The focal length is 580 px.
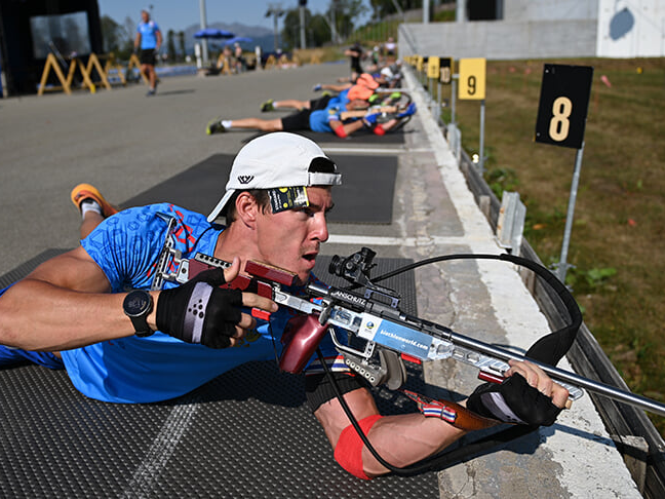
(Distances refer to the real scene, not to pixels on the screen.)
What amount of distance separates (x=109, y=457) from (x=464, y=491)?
1.47 meters

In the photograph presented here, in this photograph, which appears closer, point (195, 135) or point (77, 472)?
point (77, 472)

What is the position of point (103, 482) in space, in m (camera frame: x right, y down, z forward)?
(-0.92, 0.93, 2.31)

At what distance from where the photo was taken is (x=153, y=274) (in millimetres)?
2416

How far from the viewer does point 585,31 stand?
43862mm

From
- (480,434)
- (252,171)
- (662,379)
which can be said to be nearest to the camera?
(252,171)

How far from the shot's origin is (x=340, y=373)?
2.26 meters

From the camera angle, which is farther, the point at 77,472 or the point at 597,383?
the point at 77,472

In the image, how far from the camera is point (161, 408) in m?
2.80

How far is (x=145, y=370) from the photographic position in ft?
8.59

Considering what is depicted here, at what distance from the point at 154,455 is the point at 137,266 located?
813mm

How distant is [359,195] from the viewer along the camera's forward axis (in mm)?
6678

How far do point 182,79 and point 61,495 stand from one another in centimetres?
3131

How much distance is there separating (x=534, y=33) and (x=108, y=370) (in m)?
49.0

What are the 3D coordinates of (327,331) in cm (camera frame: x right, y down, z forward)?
(-2, 29, 208)

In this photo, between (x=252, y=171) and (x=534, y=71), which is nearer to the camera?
(x=252, y=171)

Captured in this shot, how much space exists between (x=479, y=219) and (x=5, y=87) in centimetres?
2037

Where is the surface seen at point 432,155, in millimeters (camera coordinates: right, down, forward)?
(1552, -1457, 8911)

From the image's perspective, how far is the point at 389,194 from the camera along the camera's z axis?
6679 millimetres

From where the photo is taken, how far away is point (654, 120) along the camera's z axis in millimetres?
15197

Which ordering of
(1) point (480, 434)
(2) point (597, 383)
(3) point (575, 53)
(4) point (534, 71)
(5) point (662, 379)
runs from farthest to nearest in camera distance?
(3) point (575, 53) > (4) point (534, 71) > (5) point (662, 379) > (1) point (480, 434) > (2) point (597, 383)

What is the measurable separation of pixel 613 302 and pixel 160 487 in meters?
4.68

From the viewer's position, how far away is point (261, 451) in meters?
2.48
